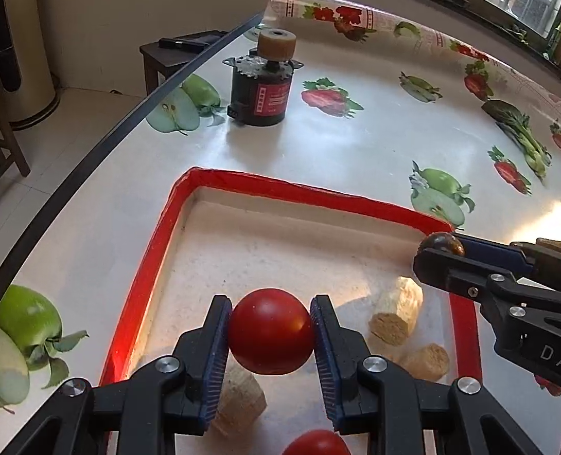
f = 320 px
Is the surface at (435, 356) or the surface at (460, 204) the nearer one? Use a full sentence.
Between the surface at (435, 356) and the surface at (460, 204), the one that comes first in depth is the surface at (435, 356).
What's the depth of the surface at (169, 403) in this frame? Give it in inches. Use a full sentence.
The depth of the surface at (169, 403) is 2.7 inches.
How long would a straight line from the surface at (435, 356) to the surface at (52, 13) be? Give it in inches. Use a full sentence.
The surface at (435, 356) and the surface at (52, 13) are 82.0 inches apart.
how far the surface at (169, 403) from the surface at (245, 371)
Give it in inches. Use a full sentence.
Measured point to point, the surface at (169, 403) and the surface at (245, 371) are 2.8 inches apart.
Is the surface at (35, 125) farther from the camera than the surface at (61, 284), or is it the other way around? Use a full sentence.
Ranking the surface at (35, 125) and the surface at (61, 284) by depth, the farther comes out as the surface at (35, 125).
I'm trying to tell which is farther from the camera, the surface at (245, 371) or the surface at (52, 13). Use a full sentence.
Comparing the surface at (52, 13) and the surface at (245, 371), the more distant object is the surface at (52, 13).
